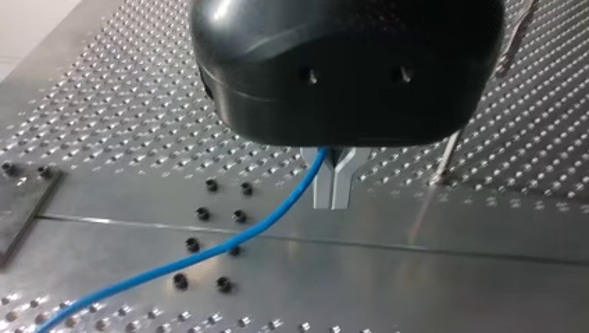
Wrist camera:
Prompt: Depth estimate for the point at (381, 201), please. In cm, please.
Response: ~35.4 cm

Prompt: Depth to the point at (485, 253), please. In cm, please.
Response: ~32.2 cm

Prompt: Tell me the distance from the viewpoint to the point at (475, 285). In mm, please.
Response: ~303 mm

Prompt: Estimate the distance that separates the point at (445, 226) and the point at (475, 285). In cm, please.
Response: ~5.2 cm

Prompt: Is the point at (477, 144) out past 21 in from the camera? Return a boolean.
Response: false

